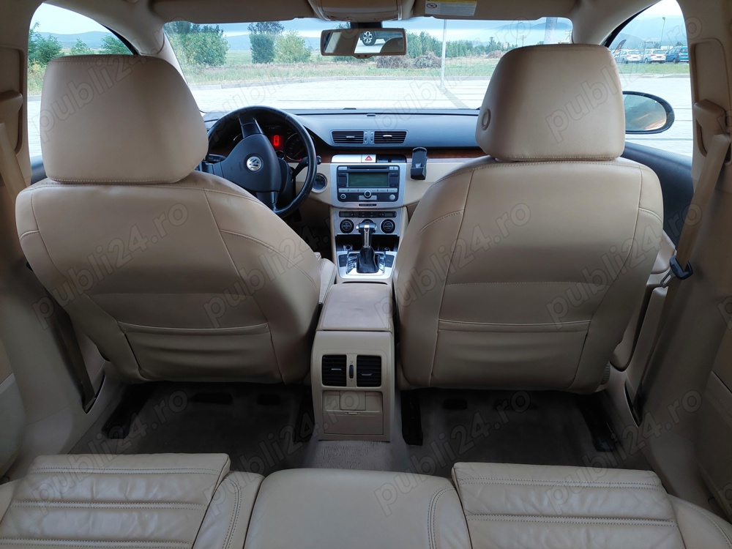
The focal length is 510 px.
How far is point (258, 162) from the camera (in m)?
1.675
